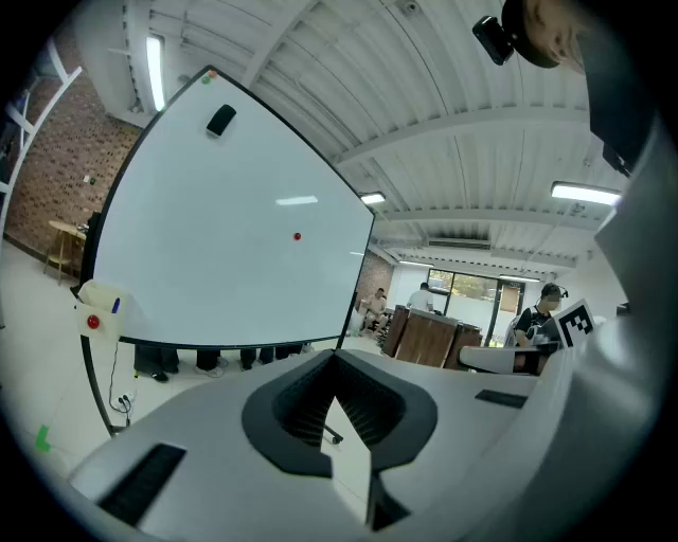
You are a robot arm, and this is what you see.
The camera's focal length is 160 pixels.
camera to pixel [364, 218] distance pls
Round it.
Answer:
Its depth is about 3 feet.
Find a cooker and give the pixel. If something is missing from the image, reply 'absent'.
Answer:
absent
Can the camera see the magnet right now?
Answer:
yes
